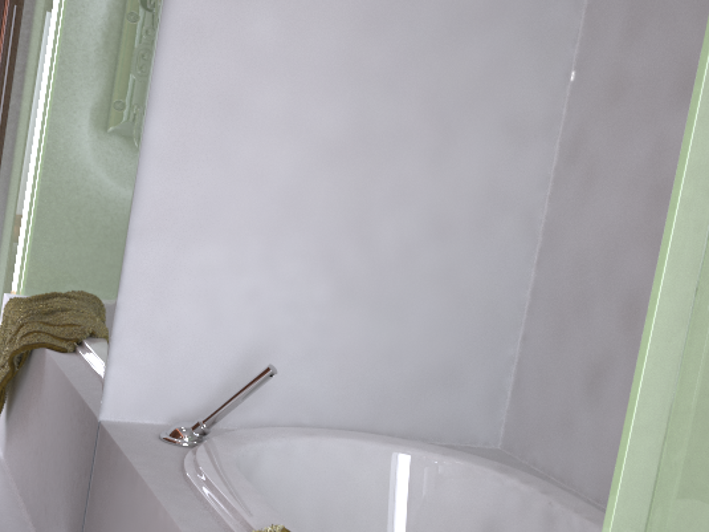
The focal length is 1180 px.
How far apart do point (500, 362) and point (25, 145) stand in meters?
1.29

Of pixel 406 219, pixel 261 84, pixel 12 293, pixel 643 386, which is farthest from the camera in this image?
pixel 406 219

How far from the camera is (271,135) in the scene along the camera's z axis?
269 cm

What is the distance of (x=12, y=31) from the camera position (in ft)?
7.97

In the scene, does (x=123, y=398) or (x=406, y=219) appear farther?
(x=406, y=219)

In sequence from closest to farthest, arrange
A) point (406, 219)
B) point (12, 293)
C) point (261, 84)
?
point (12, 293)
point (261, 84)
point (406, 219)

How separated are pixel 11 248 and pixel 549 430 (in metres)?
1.32

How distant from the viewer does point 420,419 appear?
2952mm

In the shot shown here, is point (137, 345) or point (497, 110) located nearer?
point (137, 345)

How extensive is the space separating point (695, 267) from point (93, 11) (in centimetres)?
180

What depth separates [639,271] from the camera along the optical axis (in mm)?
2622

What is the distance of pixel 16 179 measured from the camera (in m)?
2.47

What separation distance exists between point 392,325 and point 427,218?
276 mm

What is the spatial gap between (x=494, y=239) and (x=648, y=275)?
19.0 inches

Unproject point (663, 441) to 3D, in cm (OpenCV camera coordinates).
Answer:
(26, 15, 98)

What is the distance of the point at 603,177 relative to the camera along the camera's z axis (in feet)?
9.17

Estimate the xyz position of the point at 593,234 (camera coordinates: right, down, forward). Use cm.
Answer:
(57, -8, 280)

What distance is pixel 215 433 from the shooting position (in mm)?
2696

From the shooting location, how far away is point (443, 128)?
2859mm

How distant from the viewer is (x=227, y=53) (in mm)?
2630

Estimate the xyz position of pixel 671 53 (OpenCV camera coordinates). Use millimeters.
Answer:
(710, -475, 2624)

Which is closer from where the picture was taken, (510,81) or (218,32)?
(218,32)

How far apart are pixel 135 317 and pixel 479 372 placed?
0.90 m
